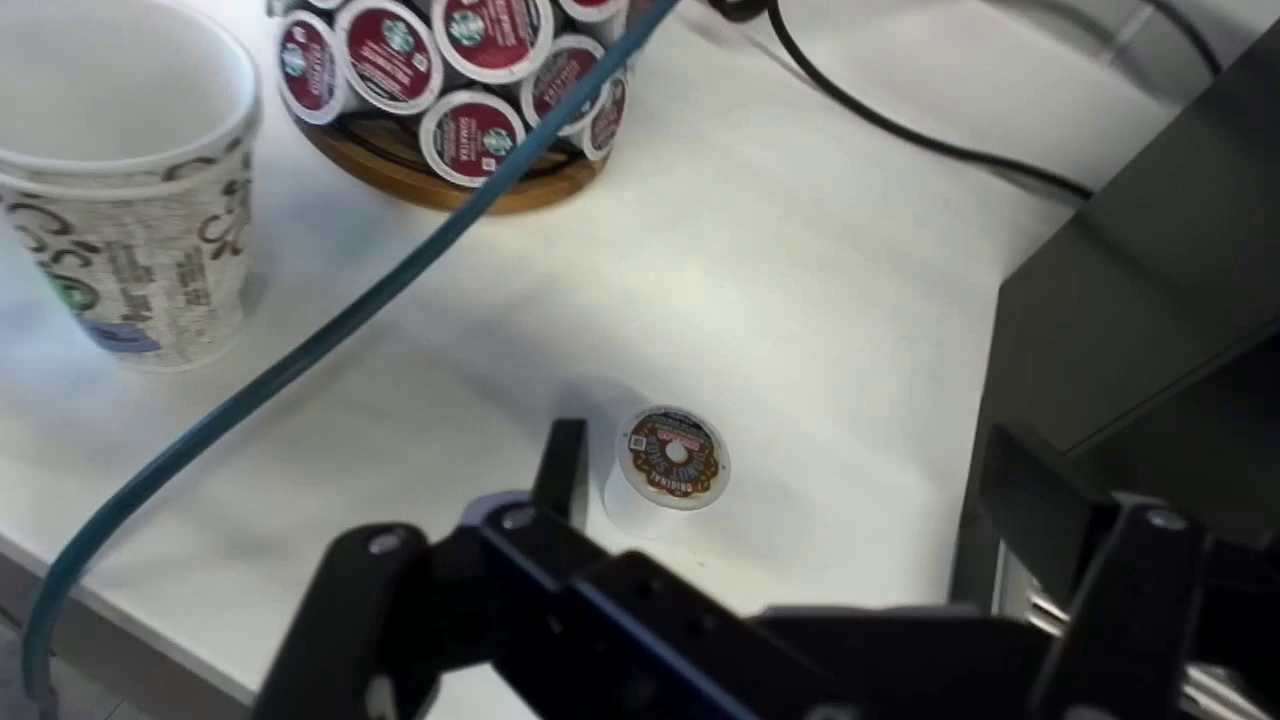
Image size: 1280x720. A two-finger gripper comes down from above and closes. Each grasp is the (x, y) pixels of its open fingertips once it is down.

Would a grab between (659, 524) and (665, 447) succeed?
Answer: No

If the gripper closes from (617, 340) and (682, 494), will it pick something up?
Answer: No

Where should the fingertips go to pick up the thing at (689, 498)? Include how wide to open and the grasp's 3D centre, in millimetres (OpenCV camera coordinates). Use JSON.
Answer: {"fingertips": [[590, 433], [721, 530]], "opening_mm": 72, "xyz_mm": [5, 53, 327]}

